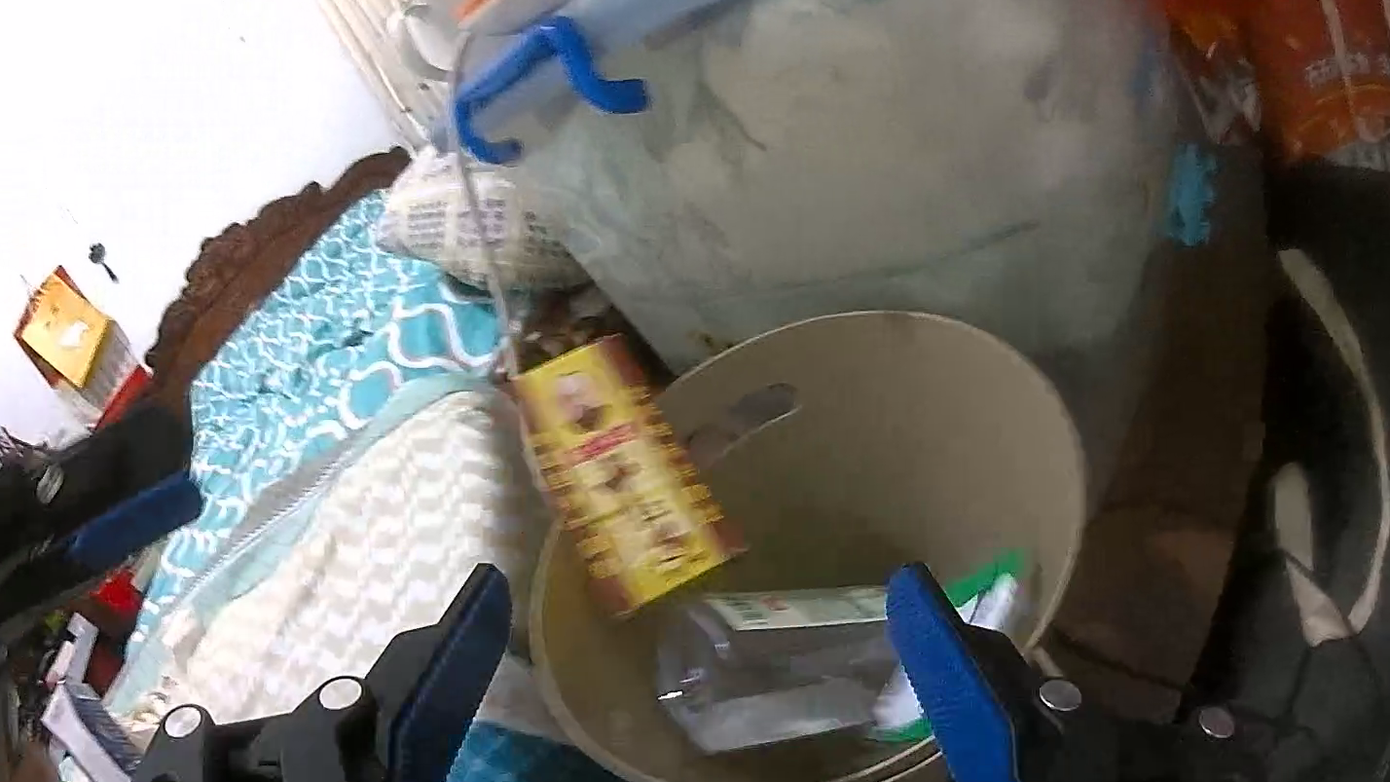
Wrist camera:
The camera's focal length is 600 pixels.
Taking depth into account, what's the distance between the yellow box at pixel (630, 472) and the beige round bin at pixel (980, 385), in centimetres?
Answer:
15.2 centimetres or so.
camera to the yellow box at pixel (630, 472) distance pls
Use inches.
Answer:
It's about 10.2 inches away.
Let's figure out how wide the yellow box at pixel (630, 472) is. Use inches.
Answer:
It measures about 2.5 inches.
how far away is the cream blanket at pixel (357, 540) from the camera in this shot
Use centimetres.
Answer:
37.0 centimetres or so.
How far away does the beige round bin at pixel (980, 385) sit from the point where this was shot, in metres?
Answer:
Looks like 0.222 metres.
